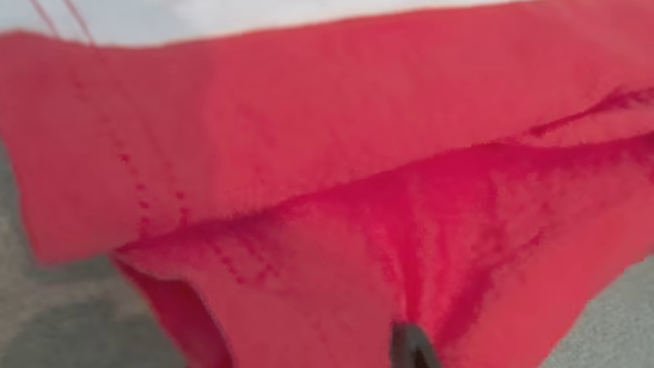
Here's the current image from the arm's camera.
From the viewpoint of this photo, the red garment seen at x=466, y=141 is 13.2 centimeters away.
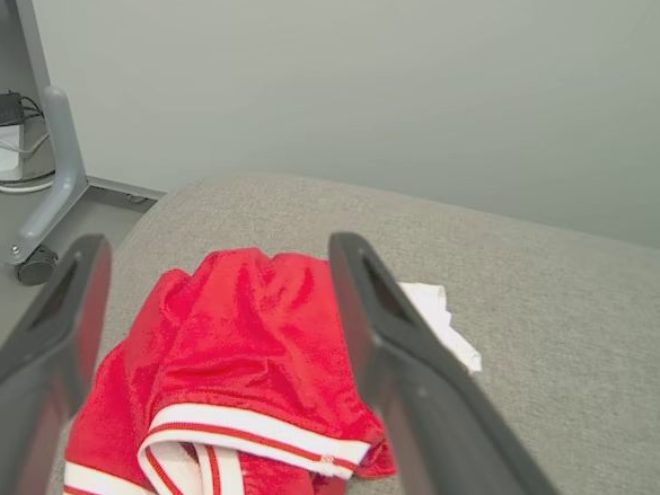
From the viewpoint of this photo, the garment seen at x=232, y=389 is 24.4 centimeters away.
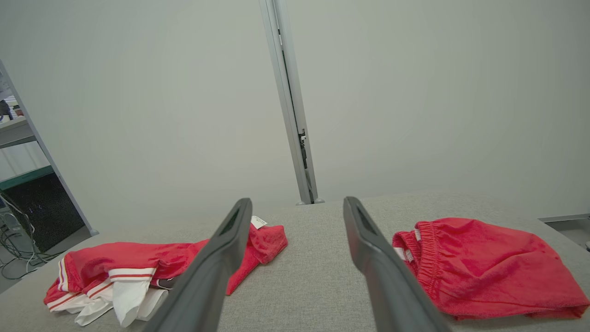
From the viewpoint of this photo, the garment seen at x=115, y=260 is 31.2 centimeters away.
